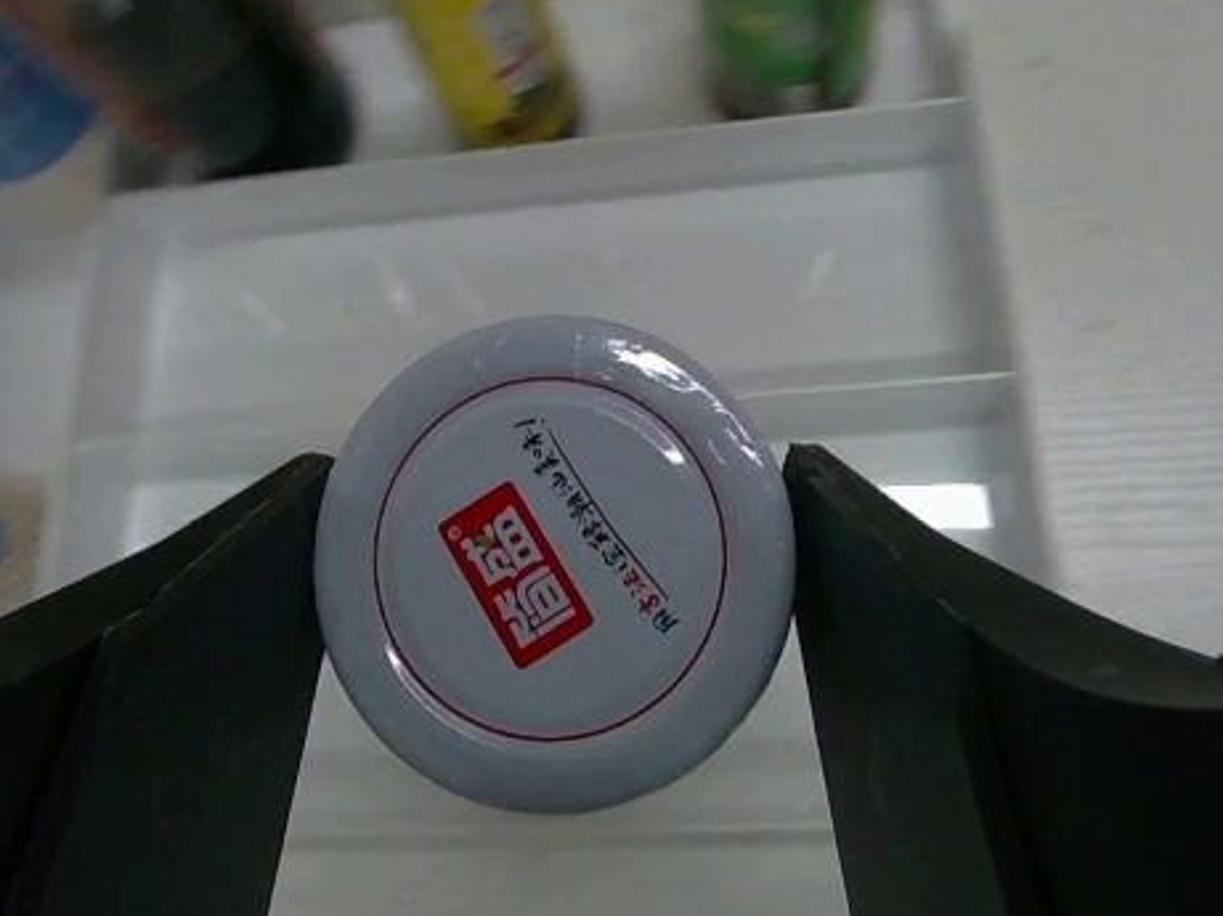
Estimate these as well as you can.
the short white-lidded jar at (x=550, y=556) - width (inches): 2.2
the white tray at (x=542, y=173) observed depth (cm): 32.9
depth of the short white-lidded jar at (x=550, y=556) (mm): 120
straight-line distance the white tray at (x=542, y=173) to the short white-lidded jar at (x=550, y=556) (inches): 8.8
